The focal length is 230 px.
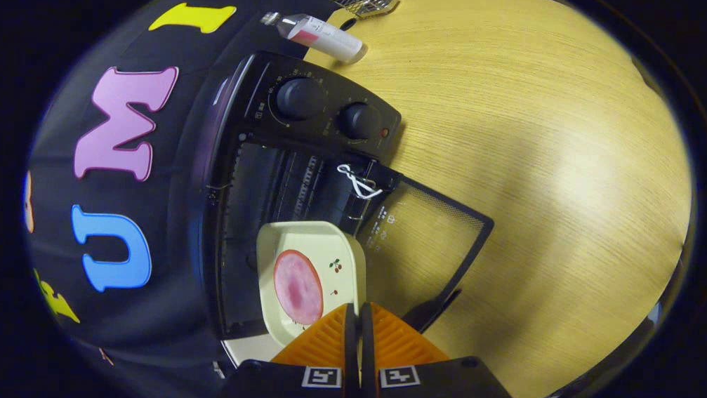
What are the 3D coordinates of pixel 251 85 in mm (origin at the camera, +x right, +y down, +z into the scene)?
(-69, -90, 128)

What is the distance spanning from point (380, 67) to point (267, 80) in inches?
9.14

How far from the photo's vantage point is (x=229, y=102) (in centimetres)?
12.4

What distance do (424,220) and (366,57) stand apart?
1.029 ft

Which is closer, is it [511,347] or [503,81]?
[511,347]

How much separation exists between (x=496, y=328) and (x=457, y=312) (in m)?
0.049

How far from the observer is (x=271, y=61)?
0.128 meters

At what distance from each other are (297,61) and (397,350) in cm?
21.5

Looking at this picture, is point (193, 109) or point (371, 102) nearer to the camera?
point (371, 102)

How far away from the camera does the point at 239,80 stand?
0.120 metres

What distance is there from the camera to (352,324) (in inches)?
4.32

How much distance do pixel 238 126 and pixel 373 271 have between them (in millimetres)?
234

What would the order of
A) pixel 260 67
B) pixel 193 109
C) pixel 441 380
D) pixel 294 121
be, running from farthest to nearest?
1. pixel 193 109
2. pixel 294 121
3. pixel 260 67
4. pixel 441 380

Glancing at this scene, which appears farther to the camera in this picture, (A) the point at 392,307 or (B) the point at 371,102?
(A) the point at 392,307

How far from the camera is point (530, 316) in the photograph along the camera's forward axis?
0.138 m

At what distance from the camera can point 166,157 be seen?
1.463ft

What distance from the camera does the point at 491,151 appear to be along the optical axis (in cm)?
18.9

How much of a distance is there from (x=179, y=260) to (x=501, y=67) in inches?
34.36

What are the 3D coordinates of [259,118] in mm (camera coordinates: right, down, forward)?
(-65, -65, 142)

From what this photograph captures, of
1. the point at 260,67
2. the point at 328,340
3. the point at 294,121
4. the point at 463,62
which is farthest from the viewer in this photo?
the point at 463,62

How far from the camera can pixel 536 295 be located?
140 millimetres

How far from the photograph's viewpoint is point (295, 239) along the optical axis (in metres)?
0.206

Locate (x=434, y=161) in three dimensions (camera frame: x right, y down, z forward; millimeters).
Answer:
(86, -47, 235)
